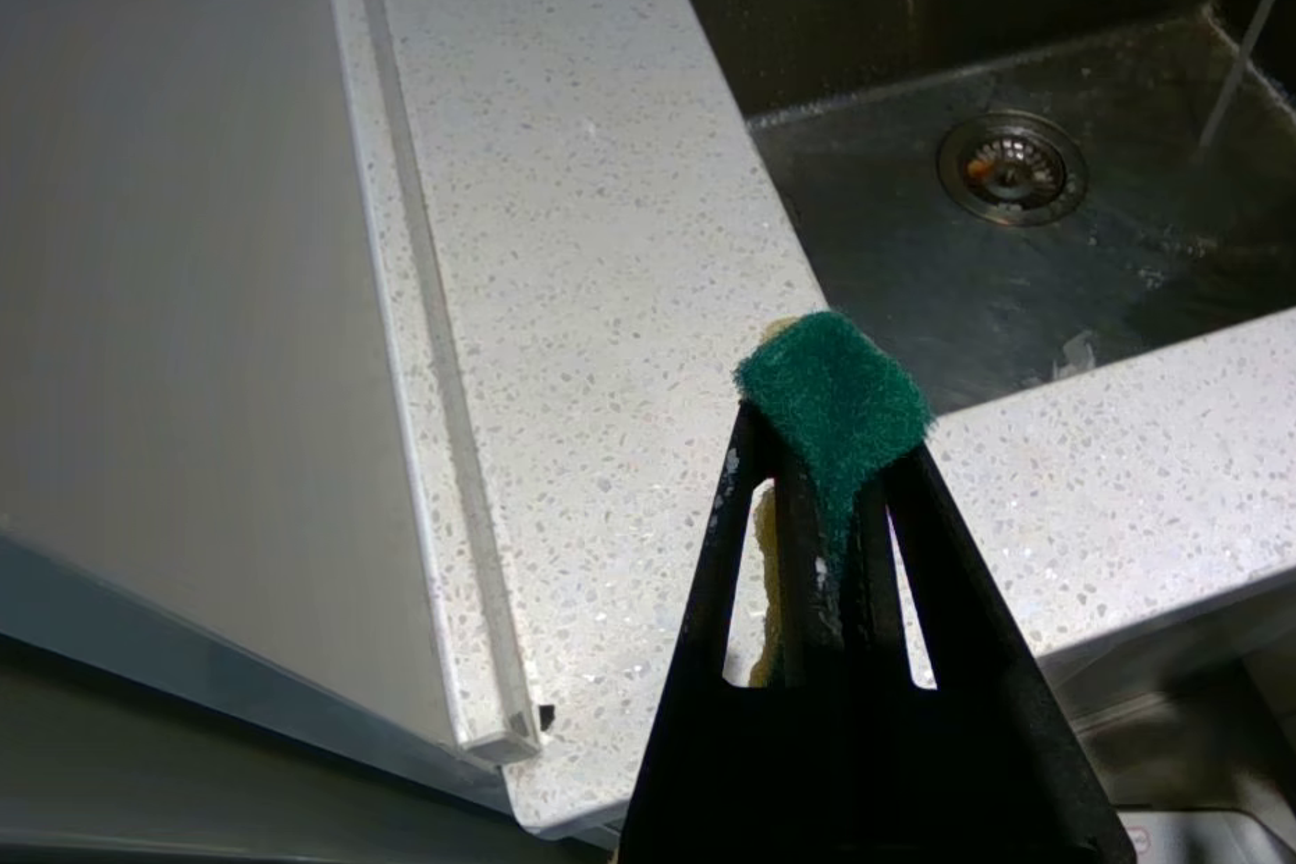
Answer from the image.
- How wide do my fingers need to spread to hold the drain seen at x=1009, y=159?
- approx. 11.7 centimeters
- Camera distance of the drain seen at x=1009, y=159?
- approx. 72.1 centimeters
